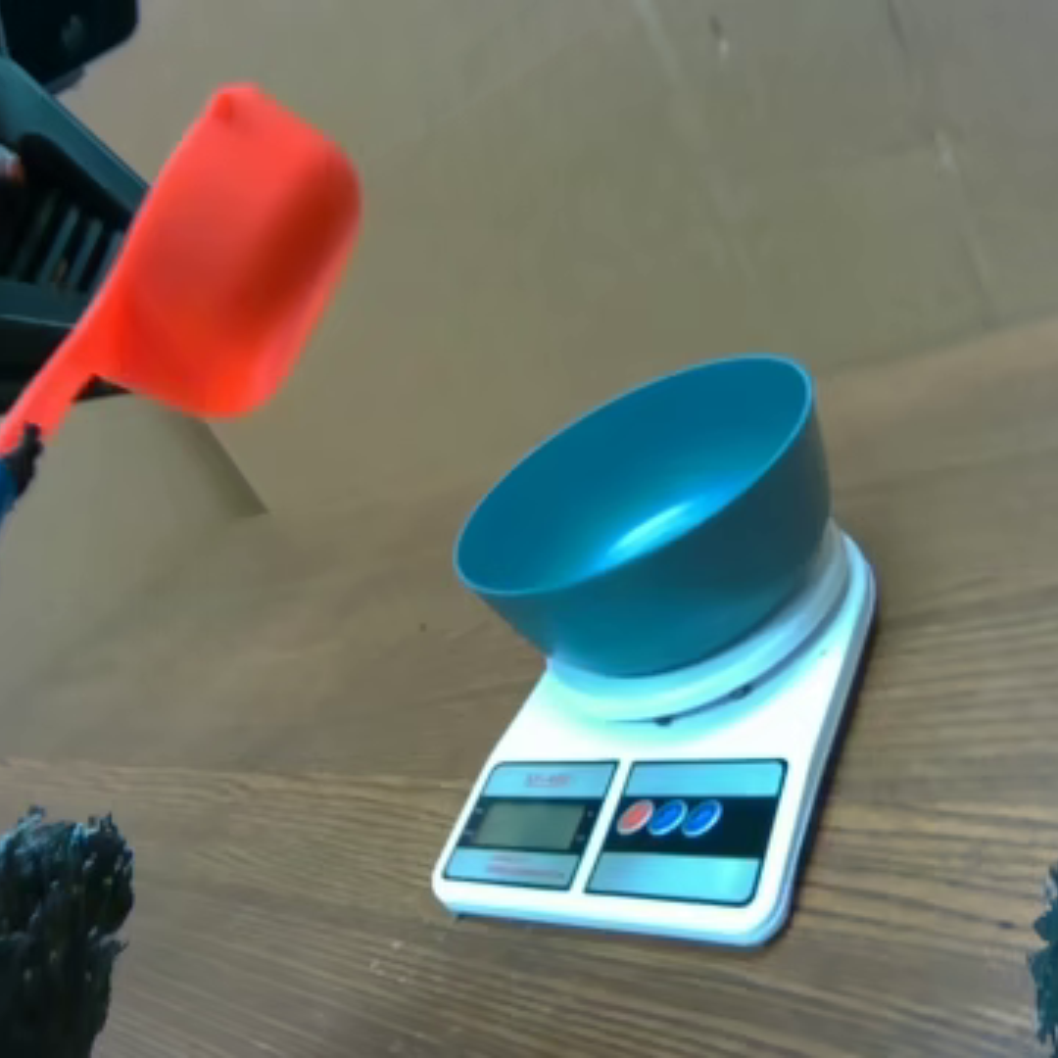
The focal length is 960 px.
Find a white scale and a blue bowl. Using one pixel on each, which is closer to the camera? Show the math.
White scale: at (636, 824), depth ≈ 34.6 cm
Blue bowl: at (674, 456), depth ≈ 47.5 cm
Comparison: 34.6 < 47.5
Closer: white scale
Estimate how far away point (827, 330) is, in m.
0.642
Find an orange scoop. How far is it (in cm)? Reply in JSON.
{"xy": [189, 333], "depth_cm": 16.6}
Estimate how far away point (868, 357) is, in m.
0.638
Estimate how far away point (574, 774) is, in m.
0.381
